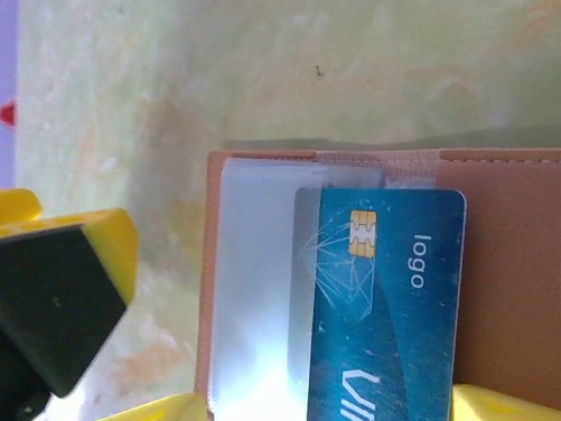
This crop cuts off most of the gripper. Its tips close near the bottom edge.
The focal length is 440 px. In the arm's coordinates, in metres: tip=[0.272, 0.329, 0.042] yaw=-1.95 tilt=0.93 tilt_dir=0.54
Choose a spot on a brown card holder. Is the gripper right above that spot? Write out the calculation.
Brown card holder: pixel (539, 283)
Spot straight below the gripper: (377, 393)
Error right in the image ≈ 0.036 m
Error up in the image ≈ 0.026 m
Image right, in the arm's axes = (cos(yaw), sin(yaw)) = (cos(-1.95), sin(-1.95)) = (-0.370, -0.929)
Image up, in the arm's axes = (-sin(yaw), cos(yaw)) = (0.929, -0.370)
Move = error right * image right + error up * image up = 0.036 * (-0.370, -0.929) + 0.026 * (0.929, -0.370) = (0.011, -0.043) m
Goal = tip + move = (0.272, 0.329) + (0.011, -0.043) = (0.283, 0.286) m
Distance to move = sqrt(0.011^2 + (-0.043)^2) = 0.044 m
Lined up (within 0.02 m)? 0.044 >= 0.02, so no
